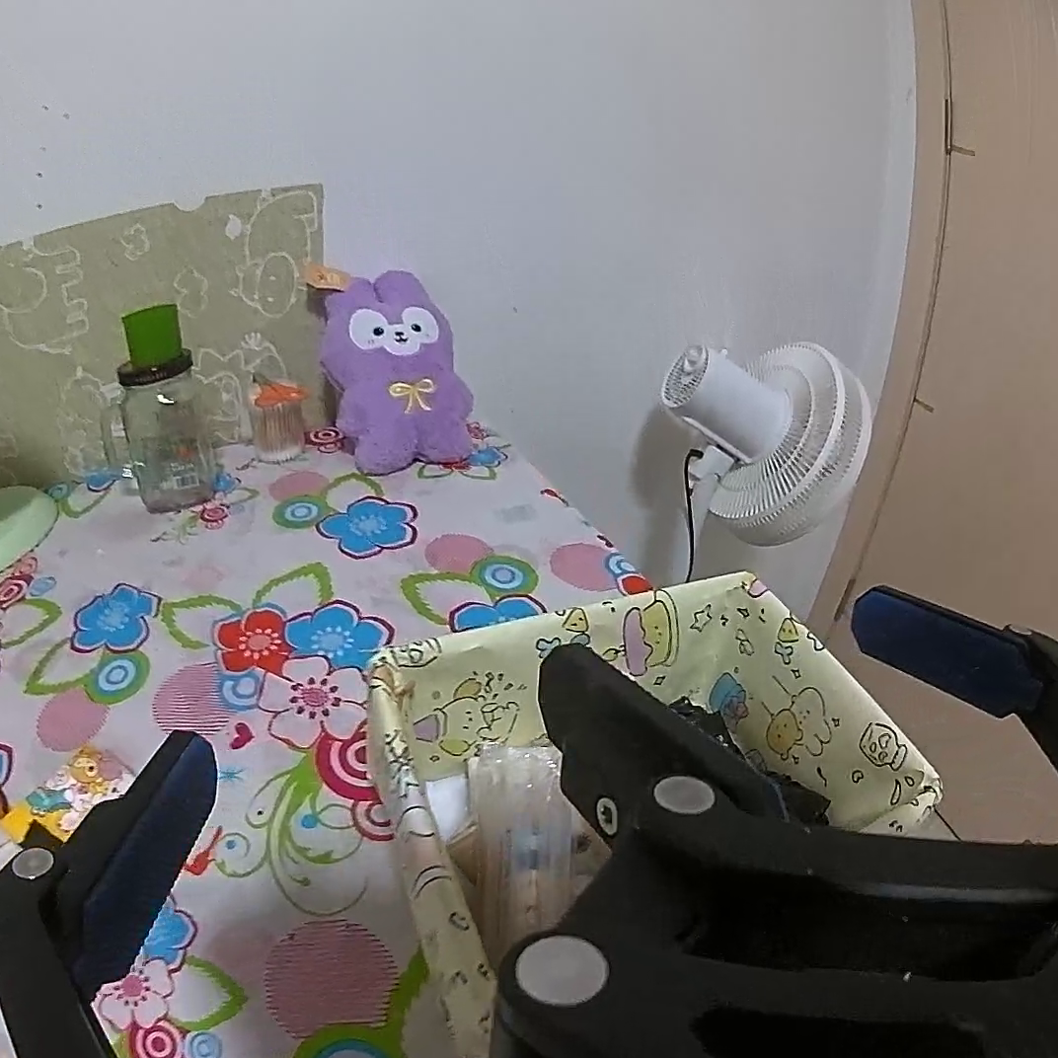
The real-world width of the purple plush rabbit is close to 12 cm.
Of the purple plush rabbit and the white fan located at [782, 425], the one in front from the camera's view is the purple plush rabbit.
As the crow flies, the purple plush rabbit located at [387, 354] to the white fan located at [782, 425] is 49 cm.
